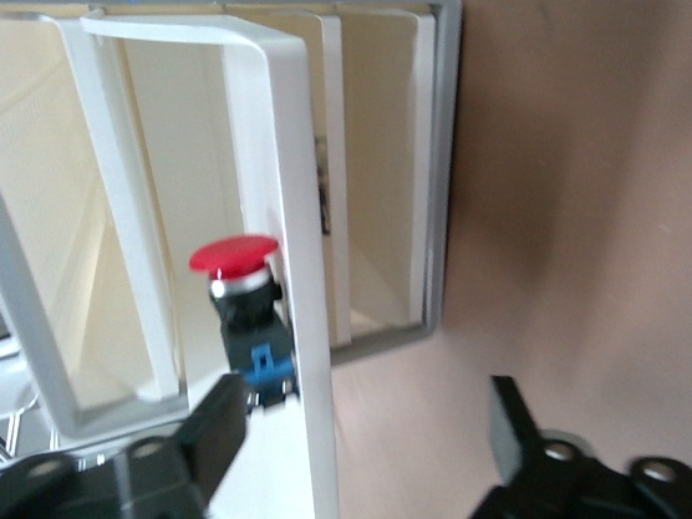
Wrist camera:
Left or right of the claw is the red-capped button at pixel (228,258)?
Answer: Left.
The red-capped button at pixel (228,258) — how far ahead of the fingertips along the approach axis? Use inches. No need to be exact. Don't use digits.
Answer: Two inches.
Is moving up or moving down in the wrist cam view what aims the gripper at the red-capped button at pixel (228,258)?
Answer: Up.
